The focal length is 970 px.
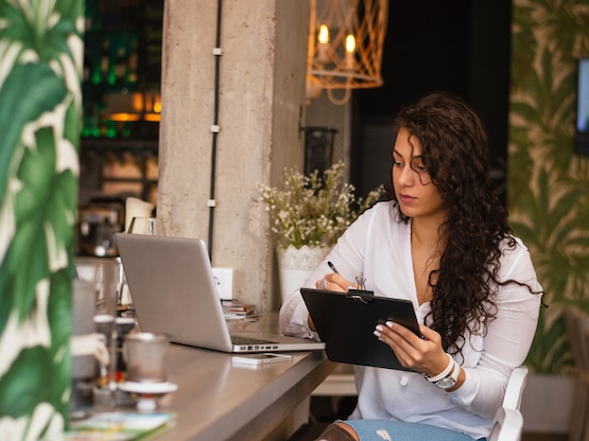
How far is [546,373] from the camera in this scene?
7502 millimetres

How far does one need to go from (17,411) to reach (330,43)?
16.5 feet

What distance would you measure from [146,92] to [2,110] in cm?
657

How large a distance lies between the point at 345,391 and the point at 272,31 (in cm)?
152

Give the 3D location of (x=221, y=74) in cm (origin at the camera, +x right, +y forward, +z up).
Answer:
(-27, 355, 54)

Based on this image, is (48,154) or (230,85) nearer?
(48,154)

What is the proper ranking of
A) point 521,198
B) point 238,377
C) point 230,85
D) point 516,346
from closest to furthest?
point 238,377 < point 516,346 < point 230,85 < point 521,198

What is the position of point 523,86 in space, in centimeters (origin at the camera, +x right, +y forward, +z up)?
(179, 753, 105)

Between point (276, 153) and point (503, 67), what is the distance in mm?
5086

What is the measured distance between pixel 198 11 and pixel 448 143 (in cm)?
137

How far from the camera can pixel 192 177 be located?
356cm

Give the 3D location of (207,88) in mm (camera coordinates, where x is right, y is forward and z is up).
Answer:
(-320, 3562, 487)

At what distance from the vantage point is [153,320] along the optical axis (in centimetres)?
247

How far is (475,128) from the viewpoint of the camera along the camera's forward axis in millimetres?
2611

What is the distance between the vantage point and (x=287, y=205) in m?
3.42

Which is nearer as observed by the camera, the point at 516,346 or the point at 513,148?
the point at 516,346

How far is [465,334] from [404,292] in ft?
0.68

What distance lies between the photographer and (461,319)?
2.50 meters

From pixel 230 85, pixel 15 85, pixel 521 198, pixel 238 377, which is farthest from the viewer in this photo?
pixel 521 198

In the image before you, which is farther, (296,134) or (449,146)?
(296,134)

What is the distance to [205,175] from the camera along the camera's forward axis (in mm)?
3550

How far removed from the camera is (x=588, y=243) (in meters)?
7.42

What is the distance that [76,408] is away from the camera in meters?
1.42
